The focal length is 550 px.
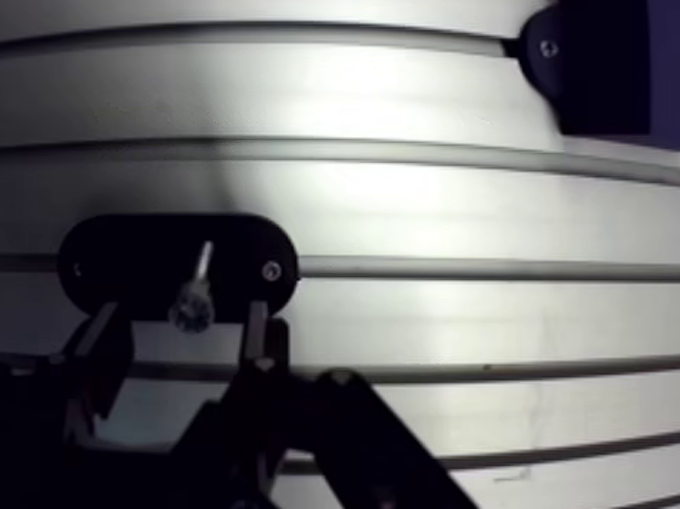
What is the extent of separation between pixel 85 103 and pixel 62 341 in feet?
0.360

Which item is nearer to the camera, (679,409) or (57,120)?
(57,120)

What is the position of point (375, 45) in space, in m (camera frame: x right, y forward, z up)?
(0.016, 0.219, 0.088)

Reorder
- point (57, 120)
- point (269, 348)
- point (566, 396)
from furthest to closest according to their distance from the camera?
point (566, 396)
point (57, 120)
point (269, 348)

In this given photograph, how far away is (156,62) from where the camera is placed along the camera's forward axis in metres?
0.211

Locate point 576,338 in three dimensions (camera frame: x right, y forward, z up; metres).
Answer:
(0.118, 0.252, -0.040)

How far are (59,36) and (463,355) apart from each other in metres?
0.235

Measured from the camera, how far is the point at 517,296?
0.804ft

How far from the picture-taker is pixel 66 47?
0.689ft

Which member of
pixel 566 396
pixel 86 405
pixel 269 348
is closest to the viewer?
pixel 86 405

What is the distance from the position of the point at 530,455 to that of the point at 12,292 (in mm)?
275

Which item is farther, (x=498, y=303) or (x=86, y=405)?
(x=498, y=303)

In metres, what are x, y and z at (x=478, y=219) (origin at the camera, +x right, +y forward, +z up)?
(0.061, 0.237, 0.016)

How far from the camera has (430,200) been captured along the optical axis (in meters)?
0.233

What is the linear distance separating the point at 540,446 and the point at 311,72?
0.216 meters

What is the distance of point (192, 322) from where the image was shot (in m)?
0.179

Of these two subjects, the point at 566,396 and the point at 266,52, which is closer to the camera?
the point at 266,52

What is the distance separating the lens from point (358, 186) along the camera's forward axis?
0.230 metres

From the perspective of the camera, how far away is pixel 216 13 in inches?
8.23

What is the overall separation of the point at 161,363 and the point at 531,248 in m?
0.179

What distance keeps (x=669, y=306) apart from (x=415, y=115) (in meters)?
0.171

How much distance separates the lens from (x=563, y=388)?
258 millimetres

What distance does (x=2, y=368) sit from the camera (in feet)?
0.390
